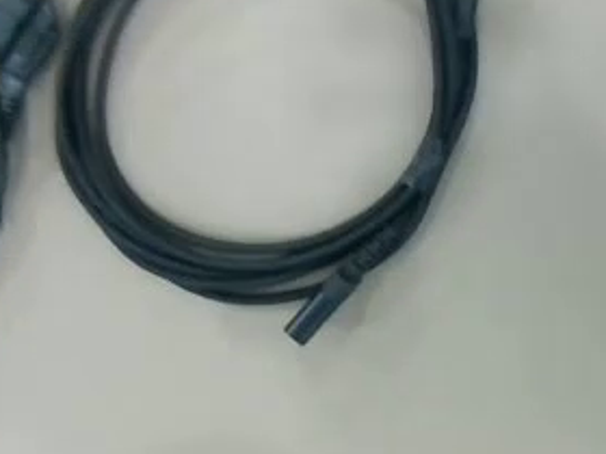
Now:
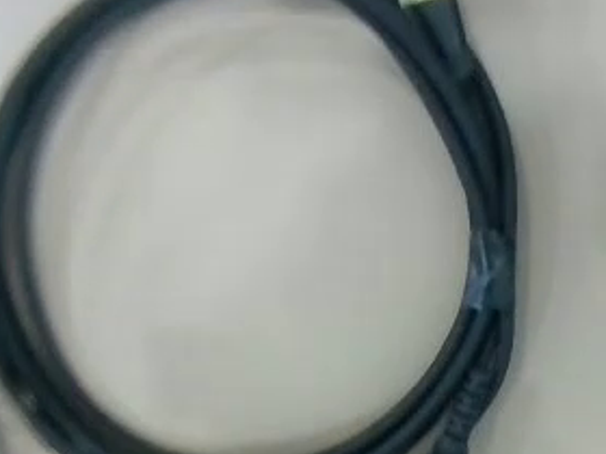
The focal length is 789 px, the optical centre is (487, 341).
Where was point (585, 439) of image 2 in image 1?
[440, 314]
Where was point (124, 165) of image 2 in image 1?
[216, 1]
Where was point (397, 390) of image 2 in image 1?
[328, 226]
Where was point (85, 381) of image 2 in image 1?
[112, 136]
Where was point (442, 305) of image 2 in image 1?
[383, 181]
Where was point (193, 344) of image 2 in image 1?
[204, 140]
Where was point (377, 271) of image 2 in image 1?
[351, 140]
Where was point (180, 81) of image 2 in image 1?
out of view
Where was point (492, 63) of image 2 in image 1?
[483, 40]
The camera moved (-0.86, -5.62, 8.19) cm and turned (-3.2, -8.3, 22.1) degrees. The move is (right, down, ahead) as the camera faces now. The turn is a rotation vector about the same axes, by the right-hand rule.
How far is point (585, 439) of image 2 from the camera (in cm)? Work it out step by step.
Match in image 1: (440, 314)
Lens distortion: small
Corrected for the turn = (440, 314) rotated by (3.2, 8.3, -22.1) degrees = (537, 269)
Shift in y = 269 - 439 = -170 px
Pixels from centre = 269 - 341 = -72 px
Depth = (focal length × move down - pixels from centre × move ahead) / shift = (789 × (-5.62) - (-72) × 8.19) / (-170) = (-4434.18 - (-589.68)) / (-170) = -3844.5 / (-170) = 22.6 cm
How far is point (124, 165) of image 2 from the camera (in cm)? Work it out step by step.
Match in image 1: (216, 1)
Lens distortion: too large to triangulate
Depth ≈ 20.4 cm
